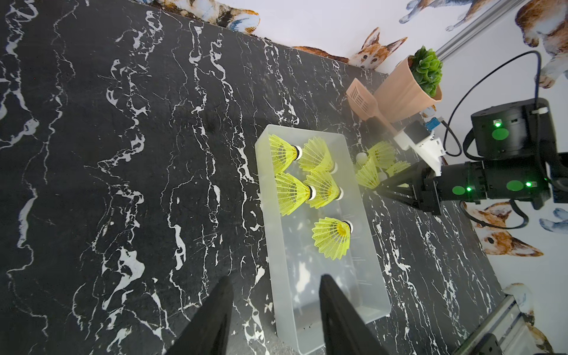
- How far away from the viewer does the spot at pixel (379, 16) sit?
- The camera is 53.0 centimeters from the spot at pixel (379, 16).
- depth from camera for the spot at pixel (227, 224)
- Maybe 29.3 centimeters.
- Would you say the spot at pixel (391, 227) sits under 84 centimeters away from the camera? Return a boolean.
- true
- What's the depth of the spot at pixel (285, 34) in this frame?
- Looks like 50.4 centimeters.
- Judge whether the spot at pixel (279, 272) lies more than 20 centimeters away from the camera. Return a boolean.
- true
